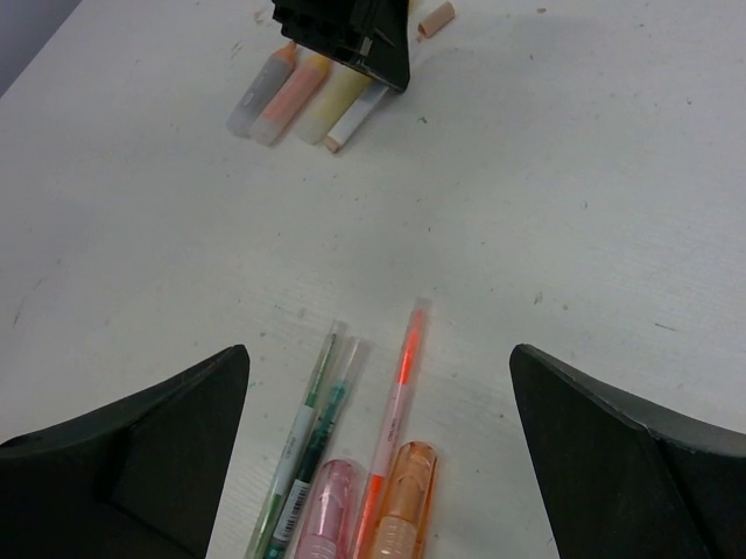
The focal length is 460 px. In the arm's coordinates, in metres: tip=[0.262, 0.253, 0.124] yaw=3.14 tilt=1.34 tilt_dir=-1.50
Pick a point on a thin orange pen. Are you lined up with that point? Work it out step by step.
Thin orange pen: pixel (402, 389)
Where the gripper would land if it went straight down: (442, 406)
Error right in the picture ~ -0.020 m
Error up in the picture ~ 0.010 m
Picture right, in the arm's axes = (cos(yaw), sin(yaw)) = (cos(3.14), sin(3.14)) = (-1.000, 0.002)
Picture up, in the arm's axes = (-sin(yaw), cos(yaw)) = (-0.002, -1.000)
Move = error right * picture right + error up * picture up = -0.020 * (-1.000, 0.002) + 0.010 * (-0.002, -1.000) = (0.020, -0.010) m
Target = tip + move = (0.262, 0.253) + (0.020, -0.010) = (0.282, 0.243) m
Length of the move = sqrt(0.020**2 + (-0.010)**2) = 0.022 m
Lined up (within 0.02 m)? 0.022 >= 0.02, so no
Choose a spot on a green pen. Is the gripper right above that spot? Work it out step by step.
Green pen: pixel (307, 414)
Where the gripper would land if it went straight down: (442, 406)
Error right in the picture ~ -0.076 m
Error up in the picture ~ -0.001 m
Picture right, in the arm's axes = (cos(yaw), sin(yaw)) = (cos(3.14), sin(3.14)) = (-1.000, 0.002)
Picture up, in the arm's axes = (-sin(yaw), cos(yaw)) = (-0.002, -1.000)
Move = error right * picture right + error up * picture up = -0.076 * (-1.000, 0.002) + (-0.001) * (-0.002, -1.000) = (0.076, 0.001) m
Target = tip + move = (0.262, 0.253) + (0.076, 0.001) = (0.338, 0.254) m
Length of the move = sqrt(0.076**2 + 0.001**2) = 0.076 m
Lined up (within 0.02 m)? 0.076 >= 0.02, so no
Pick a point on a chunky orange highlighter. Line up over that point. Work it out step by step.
Chunky orange highlighter: pixel (408, 497)
Where the gripper would land if it went straight down: (442, 406)
Error right in the picture ~ -0.017 m
Error up in the picture ~ -0.044 m
Picture right, in the arm's axes = (cos(yaw), sin(yaw)) = (cos(3.14), sin(3.14)) = (-1.000, 0.002)
Picture up, in the arm's axes = (-sin(yaw), cos(yaw)) = (-0.002, -1.000)
Move = error right * picture right + error up * picture up = -0.017 * (-1.000, 0.002) + (-0.044) * (-0.002, -1.000) = (0.017, 0.044) m
Target = tip + move = (0.262, 0.253) + (0.017, 0.044) = (0.279, 0.297) m
Length of the move = sqrt(0.017**2 + 0.044**2) = 0.047 m
Already lined up (within 0.02 m)? 0.047 >= 0.02, so no
